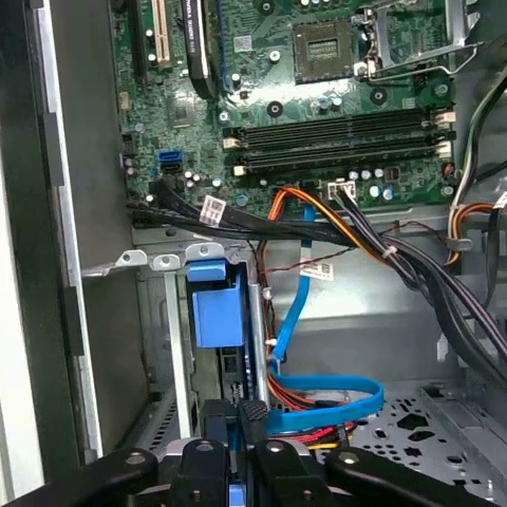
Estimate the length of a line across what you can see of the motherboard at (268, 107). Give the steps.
Physical size ≈ 24.3 cm
Edges: (119, 107), (451, 107)
Size in the image = 451 − 119 = 332 px
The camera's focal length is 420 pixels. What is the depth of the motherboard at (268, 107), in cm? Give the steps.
Depth = focal length × physical size / size in the image = 420 × 24.3 / 332 = 30.7 cm
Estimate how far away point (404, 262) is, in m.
0.258
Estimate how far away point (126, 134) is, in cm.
32.4
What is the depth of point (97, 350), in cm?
25.0
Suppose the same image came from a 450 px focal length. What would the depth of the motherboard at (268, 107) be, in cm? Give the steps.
Depth = focal length × physical size / size in the image = 450 × 24.3 / 332 = 32.9 cm
